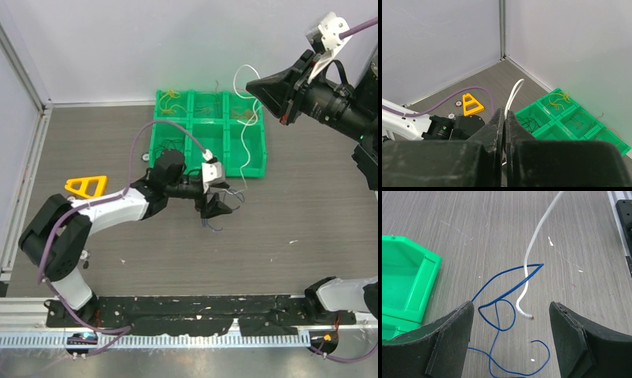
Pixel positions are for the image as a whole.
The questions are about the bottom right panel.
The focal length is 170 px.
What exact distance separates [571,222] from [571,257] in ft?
0.323

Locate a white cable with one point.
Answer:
(522, 294)

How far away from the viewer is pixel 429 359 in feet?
0.240

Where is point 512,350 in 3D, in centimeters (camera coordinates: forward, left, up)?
(26.6, -0.9, -10.5)

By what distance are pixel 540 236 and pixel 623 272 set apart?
18.0 cm

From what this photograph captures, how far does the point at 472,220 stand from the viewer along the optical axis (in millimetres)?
391

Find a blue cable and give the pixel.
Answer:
[498, 333]

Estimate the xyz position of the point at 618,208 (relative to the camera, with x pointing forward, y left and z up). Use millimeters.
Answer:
(377, -262, 179)

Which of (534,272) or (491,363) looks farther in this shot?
(534,272)

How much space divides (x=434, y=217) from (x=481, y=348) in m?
0.315

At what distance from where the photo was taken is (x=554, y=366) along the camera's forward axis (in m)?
0.252

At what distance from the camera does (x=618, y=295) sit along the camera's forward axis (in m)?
0.294

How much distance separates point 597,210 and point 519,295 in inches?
11.38

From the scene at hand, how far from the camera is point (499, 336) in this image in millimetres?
277

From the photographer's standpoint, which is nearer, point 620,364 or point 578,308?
point 620,364

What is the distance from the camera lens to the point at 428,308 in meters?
0.305

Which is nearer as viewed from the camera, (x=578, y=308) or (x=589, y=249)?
(x=578, y=308)

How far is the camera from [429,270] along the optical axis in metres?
0.294

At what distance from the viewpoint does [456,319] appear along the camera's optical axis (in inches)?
4.16
